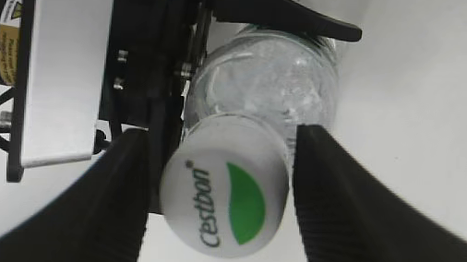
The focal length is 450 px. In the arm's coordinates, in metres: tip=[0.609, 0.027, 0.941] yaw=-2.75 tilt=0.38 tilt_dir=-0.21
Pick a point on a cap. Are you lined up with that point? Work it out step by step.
Cap: pixel (224, 200)
Spot straight below the gripper: (222, 159)
Offset right in the picture ≈ 0.005 m
Offset up in the picture ≈ -0.003 m
Picture right, in the arm's axes = (cos(yaw), sin(yaw)) = (cos(-2.75), sin(-2.75)) = (-0.924, -0.382)
Picture up, in the arm's axes = (-sin(yaw), cos(yaw)) = (0.382, -0.924)
Move = offset right * picture right + offset up * picture up = 0.005 * (-0.924, -0.382) + (-0.003) * (0.382, -0.924) = (-0.006, 0.001) m
Target = tip + move = (0.609, 0.027) + (-0.006, 0.001) = (0.603, 0.028) m
Length of the move = sqrt((-0.006)^2 + 0.001^2) = 0.006 m
Lined up (within 0.02 m)? 0.006 < 0.02, so yes
